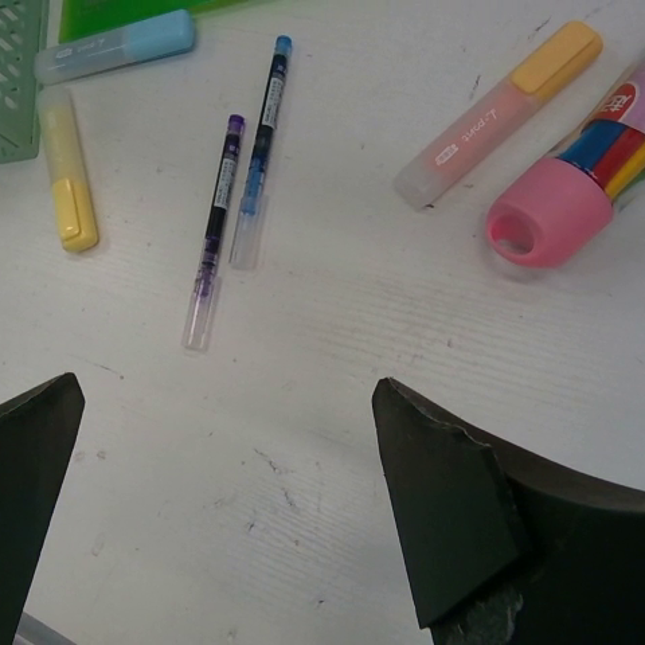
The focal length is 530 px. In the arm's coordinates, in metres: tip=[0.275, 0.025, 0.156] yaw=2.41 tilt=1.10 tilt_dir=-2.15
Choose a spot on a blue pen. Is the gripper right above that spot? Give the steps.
Blue pen: pixel (246, 238)
Going straight down, the gripper lands at: (314, 409)
Gap right in the image: about -0.035 m
Gap up in the image: about 0.097 m
Image right, in the arm's axes = (cos(yaw), sin(yaw)) = (cos(2.41), sin(2.41)) = (-0.744, 0.668)
Image up, in the arm's axes = (-sin(yaw), cos(yaw)) = (-0.668, -0.744)
Move = gap right * image right + gap up * image up = -0.035 * (-0.744, 0.668) + 0.097 * (-0.668, -0.744) = (-0.039, -0.096) m
New position = tip + move = (0.275, 0.025) + (-0.039, -0.096) = (0.236, -0.071) m
Distance to move = sqrt((-0.039)^2 + (-0.096)^2) = 0.104 m
Lined up (within 0.02 m)? 0.104 >= 0.02, so no
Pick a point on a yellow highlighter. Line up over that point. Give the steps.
Yellow highlighter: pixel (70, 191)
Going straight down, the gripper lands at: (314, 409)
Gap right in the image: about -0.148 m
Gap up in the image: about 0.137 m
Image right, in the arm's axes = (cos(yaw), sin(yaw)) = (cos(2.41), sin(2.41)) = (-0.744, 0.668)
Image up, in the arm's axes = (-sin(yaw), cos(yaw)) = (-0.668, -0.744)
Move = gap right * image right + gap up * image up = -0.148 * (-0.744, 0.668) + 0.137 * (-0.668, -0.744) = (0.019, -0.201) m
New position = tip + move = (0.275, 0.025) + (0.019, -0.201) = (0.294, -0.176) m
Distance to move = sqrt(0.019^2 + (-0.201)^2) = 0.202 m
Lined up to begin with (within 0.02 m)? 0.202 >= 0.02, so no
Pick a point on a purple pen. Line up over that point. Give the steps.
Purple pen: pixel (196, 336)
Going straight down, the gripper lands at: (314, 409)
Gap right in the image: about -0.068 m
Gap up in the image: about 0.043 m
Image right, in the arm's axes = (cos(yaw), sin(yaw)) = (cos(2.41), sin(2.41)) = (-0.744, 0.668)
Image up, in the arm's axes = (-sin(yaw), cos(yaw)) = (-0.668, -0.744)
Move = gap right * image right + gap up * image up = -0.068 * (-0.744, 0.668) + 0.043 * (-0.668, -0.744) = (0.022, -0.077) m
New position = tip + move = (0.275, 0.025) + (0.022, -0.077) = (0.297, -0.052) m
Distance to move = sqrt(0.022^2 + (-0.077)^2) = 0.080 m
Lined up to begin with (within 0.02 m)? 0.080 >= 0.02, so no
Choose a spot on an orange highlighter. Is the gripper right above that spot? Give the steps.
Orange highlighter: pixel (575, 46)
Going straight down, the gripper lands at: (314, 409)
Gap right in the image: about 0.137 m
Gap up in the image: about 0.173 m
Image right, in the arm's axes = (cos(yaw), sin(yaw)) = (cos(2.41), sin(2.41)) = (-0.744, 0.668)
Image up, in the arm's axes = (-sin(yaw), cos(yaw)) = (-0.668, -0.744)
Move = gap right * image right + gap up * image up = 0.137 * (-0.744, 0.668) + 0.173 * (-0.668, -0.744) = (-0.217, -0.037) m
New position = tip + move = (0.275, 0.025) + (-0.217, -0.037) = (0.058, -0.012) m
Distance to move = sqrt((-0.217)^2 + (-0.037)^2) = 0.220 m
Lined up (within 0.02 m)? 0.220 >= 0.02, so no
